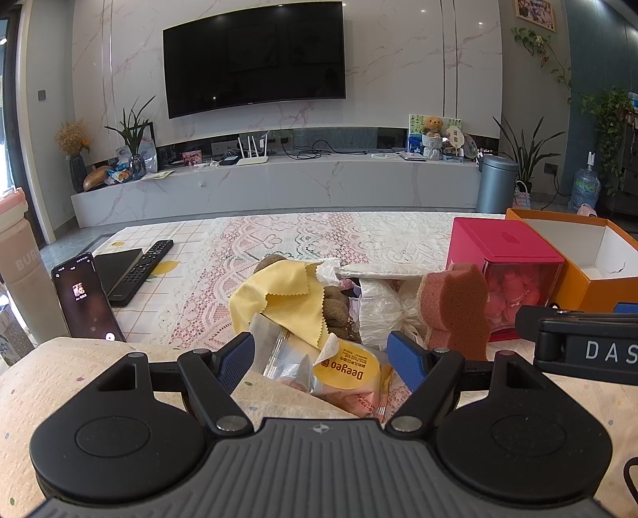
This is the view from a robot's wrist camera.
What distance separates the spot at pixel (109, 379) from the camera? 7.0 centimetres
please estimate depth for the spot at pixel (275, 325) 29.3 centimetres
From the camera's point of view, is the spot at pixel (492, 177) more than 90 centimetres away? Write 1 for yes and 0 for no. 1
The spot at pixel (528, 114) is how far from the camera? 166.8 centimetres
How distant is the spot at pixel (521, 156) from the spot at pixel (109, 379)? 241.7 centimetres
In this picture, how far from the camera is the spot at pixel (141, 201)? 183.9 centimetres
